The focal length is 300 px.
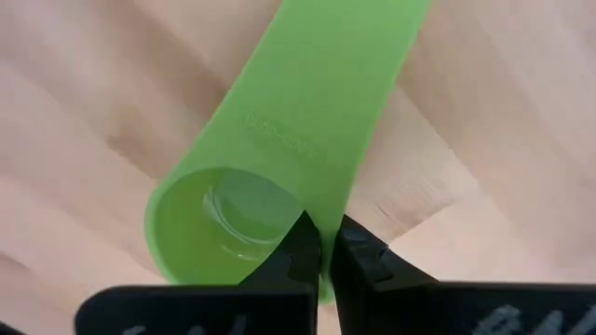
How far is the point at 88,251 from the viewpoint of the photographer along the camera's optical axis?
0.144 meters

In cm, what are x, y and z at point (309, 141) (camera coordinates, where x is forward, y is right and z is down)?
(8.6, 0.4, -0.8)

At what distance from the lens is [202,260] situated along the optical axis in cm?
12.0

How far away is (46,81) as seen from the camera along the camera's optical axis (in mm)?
108

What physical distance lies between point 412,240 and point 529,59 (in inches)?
3.05

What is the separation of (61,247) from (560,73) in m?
0.215

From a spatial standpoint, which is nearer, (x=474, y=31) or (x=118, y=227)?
(x=474, y=31)

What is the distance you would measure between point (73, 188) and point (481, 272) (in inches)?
7.21

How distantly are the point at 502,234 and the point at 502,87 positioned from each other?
63 millimetres

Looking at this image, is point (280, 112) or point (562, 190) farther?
point (562, 190)

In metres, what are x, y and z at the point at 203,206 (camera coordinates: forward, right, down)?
(0.120, -0.036, 0.015)

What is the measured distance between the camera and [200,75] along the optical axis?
0.339 feet

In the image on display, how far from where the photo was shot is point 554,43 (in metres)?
0.092

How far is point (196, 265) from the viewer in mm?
118

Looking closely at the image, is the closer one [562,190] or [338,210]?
[338,210]

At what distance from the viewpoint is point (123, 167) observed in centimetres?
12.2

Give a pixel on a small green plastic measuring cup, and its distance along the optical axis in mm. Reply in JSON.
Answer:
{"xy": [279, 159], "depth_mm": 88}

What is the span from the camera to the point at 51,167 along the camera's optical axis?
12.4 cm
